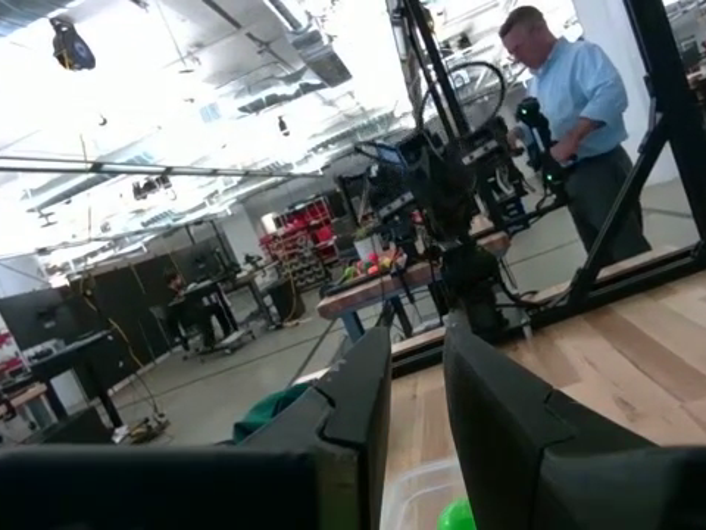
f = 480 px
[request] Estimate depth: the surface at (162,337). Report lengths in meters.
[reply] Estimated at 5.205 m.
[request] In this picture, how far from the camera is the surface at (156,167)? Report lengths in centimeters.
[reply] The depth is 504.5 cm.
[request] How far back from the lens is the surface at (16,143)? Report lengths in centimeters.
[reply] The depth is 417.9 cm.
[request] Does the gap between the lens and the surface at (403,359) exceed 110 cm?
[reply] No
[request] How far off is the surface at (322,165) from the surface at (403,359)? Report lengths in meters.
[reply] ~4.724 m
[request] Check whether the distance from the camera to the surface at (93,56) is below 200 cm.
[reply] No
